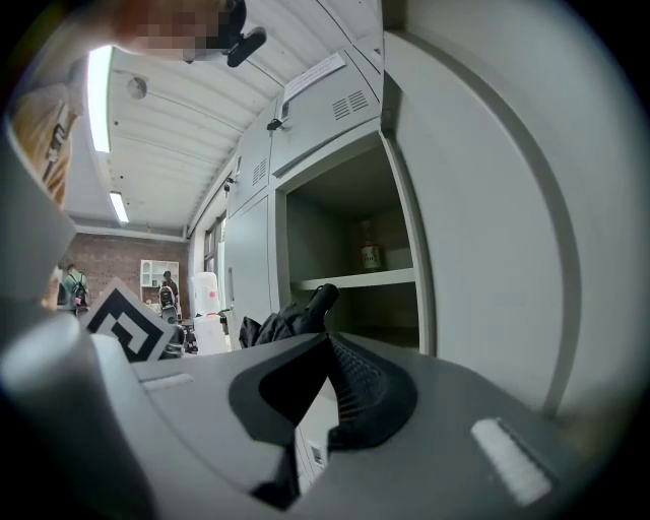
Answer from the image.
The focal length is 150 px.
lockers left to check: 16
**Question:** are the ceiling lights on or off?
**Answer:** on

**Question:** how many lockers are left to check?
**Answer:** 16 lockers

**Question:** Given the point near (x=279, y=323) and the spot at pixel (x=214, y=250), return the one farther from the camera.
**Answer:** The spot at pixel (x=214, y=250).

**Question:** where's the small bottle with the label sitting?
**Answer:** on the locker shelf

**Question:** Please tell me the depth of the small jar near (x=369, y=247) as seen from the camera. (Unit: m)
**Answer:** 0.516 meters.

**Question:** If you stretched a string from the point near (x=279, y=323) straight to the spot at pixel (x=214, y=250), how long would it be? (Unit: m)
**Answer:** 3.543 meters.

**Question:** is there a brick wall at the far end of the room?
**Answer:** Yes, there's a brick wall in the background.

